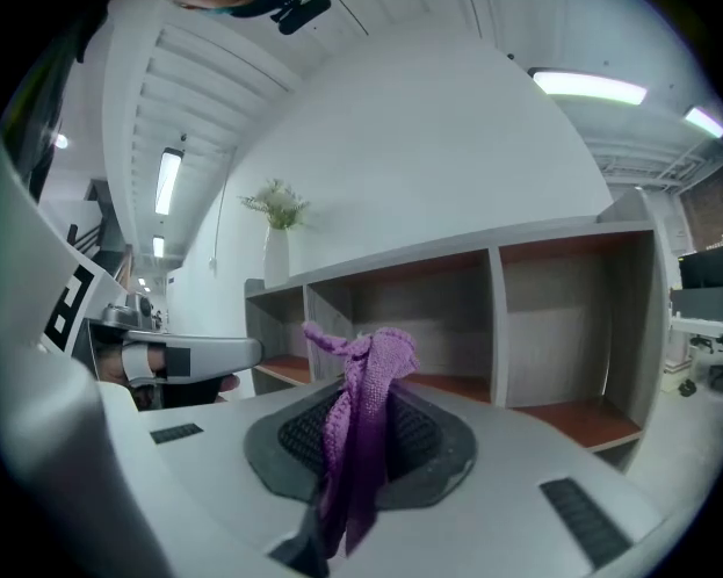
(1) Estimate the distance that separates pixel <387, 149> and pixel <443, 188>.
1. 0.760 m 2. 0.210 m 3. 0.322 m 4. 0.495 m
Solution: 2
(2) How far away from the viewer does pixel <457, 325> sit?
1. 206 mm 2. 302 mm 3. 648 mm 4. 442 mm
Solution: 2
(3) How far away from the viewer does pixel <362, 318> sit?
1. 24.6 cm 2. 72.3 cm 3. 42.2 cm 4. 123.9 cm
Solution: 3
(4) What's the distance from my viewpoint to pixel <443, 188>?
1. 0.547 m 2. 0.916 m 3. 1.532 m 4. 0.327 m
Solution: 4
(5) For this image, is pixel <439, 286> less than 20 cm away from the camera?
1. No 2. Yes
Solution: 1
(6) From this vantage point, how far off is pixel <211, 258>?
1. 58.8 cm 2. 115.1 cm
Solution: 2
